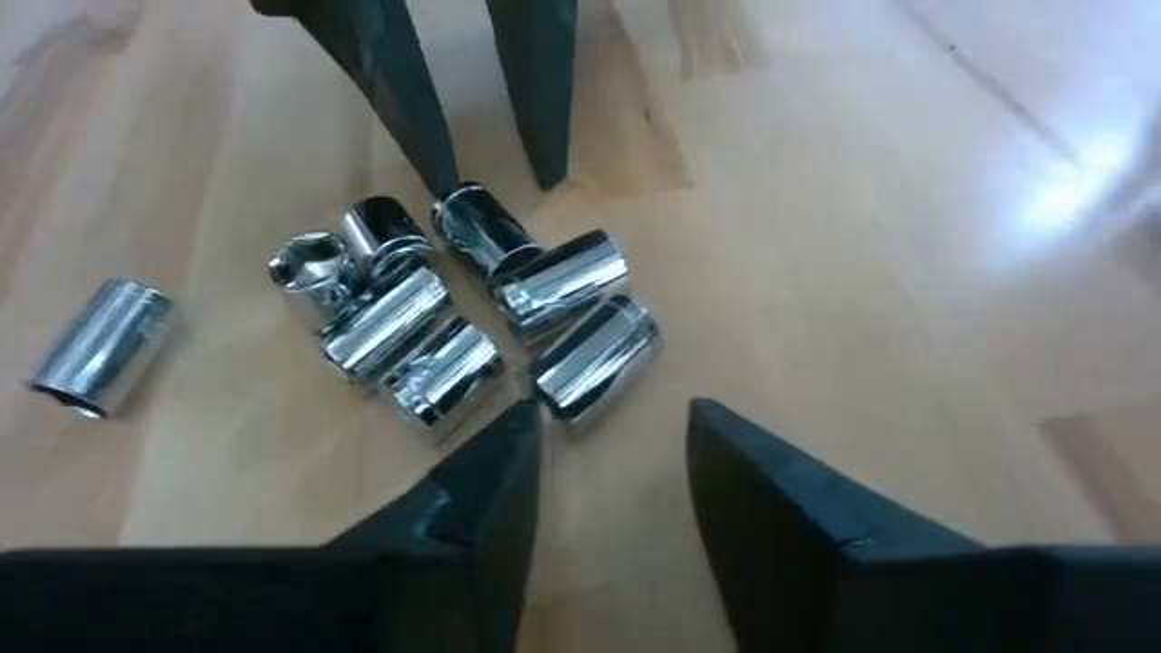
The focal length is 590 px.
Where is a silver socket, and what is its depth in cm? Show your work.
Location: (98, 360)
Edges: (67, 404), (148, 286)
Size in the image = √((148 − 67)² + (404 − 286)²) = 143 px
Physical size ≈ 2.8 cm
Distance = focal length × physical size / size in the image = 590 × 2.8 / 143 = 11.6 cm
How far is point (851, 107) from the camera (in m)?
0.173
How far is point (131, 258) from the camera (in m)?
0.150
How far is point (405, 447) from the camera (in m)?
0.117
